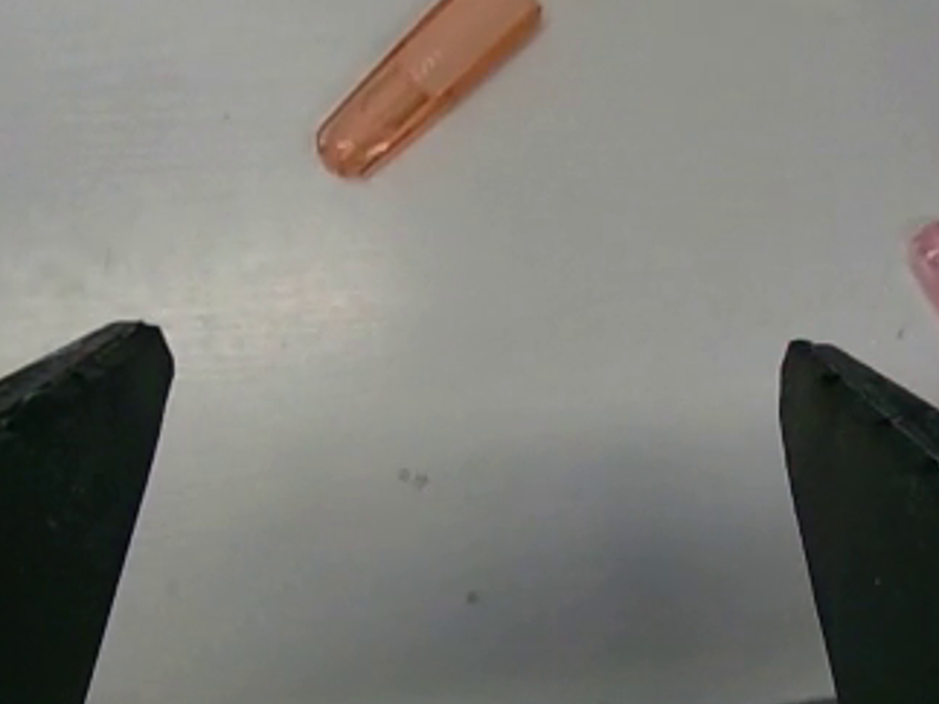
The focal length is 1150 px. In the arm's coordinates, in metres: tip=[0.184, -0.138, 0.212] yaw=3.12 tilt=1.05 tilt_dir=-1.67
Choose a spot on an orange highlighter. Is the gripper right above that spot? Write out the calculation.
Orange highlighter: at (489, 13)
Spot straight below the gripper: (408, 393)
Gap right in the picture ≈ 0.021 m
Gap up in the picture ≈ 0.118 m
Picture right, in the arm's axes = (cos(yaw), sin(yaw)) = (cos(3.12), sin(3.12)) = (-1.000, 0.022)
Picture up, in the arm's axes = (-sin(yaw), cos(yaw)) = (-0.022, -1.000)
Move = gap right · picture right + gap up · picture up = 0.021 · (-1.000, 0.022) + 0.118 · (-0.022, -1.000) = (-0.024, -0.118) m
Goal = tip + move = (0.184, -0.138) + (-0.024, -0.118) = (0.160, -0.256) m
Distance to move = √((-0.024)² + (-0.118)²) = 0.120 m
Lined up (within 0.02 m)? 0.120 ≥ 0.02, so no
